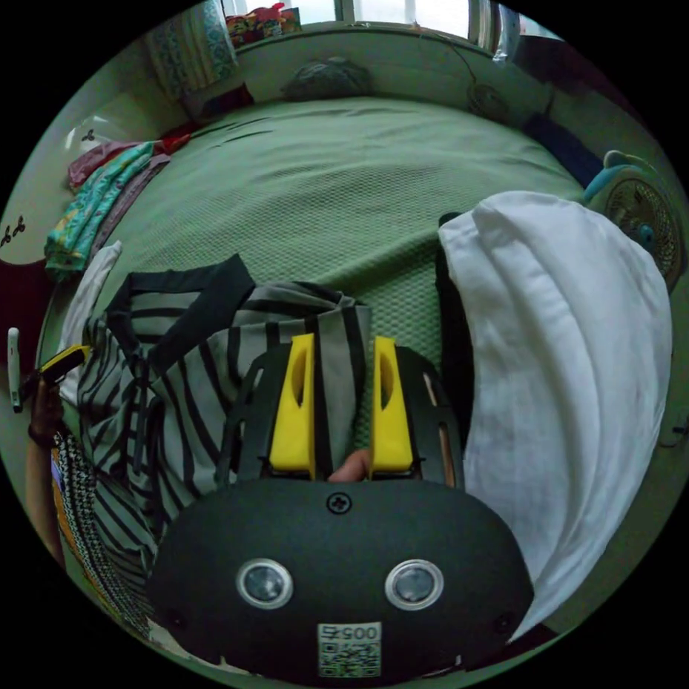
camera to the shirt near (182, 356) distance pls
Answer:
19.3 cm
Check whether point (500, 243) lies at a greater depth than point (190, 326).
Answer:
no
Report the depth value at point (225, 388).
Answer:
18.1 cm
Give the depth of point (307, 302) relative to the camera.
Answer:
19.3 cm
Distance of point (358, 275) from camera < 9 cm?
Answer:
no
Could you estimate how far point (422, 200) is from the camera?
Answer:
25.4 cm
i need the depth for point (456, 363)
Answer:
13.7 cm
